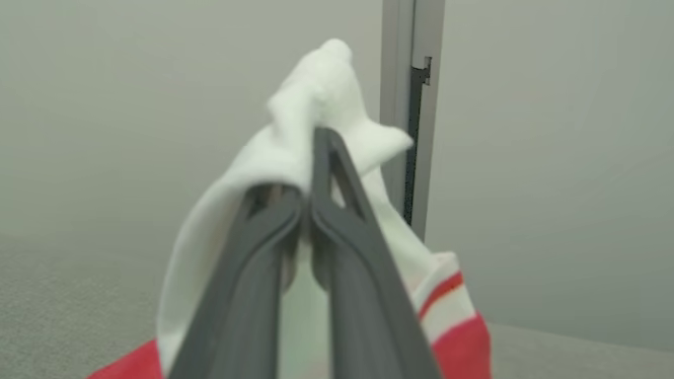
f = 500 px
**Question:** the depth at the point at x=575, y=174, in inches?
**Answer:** Depth: 22.4 inches.

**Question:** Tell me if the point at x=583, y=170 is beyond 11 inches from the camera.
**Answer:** yes

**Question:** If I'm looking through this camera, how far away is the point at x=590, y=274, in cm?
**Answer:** Close to 61.9 centimetres.

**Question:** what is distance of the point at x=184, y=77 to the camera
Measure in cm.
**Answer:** Roughly 64.0 centimetres from the viewpoint.

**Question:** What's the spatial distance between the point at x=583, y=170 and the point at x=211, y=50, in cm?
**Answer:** Estimated: 46.5 centimetres.

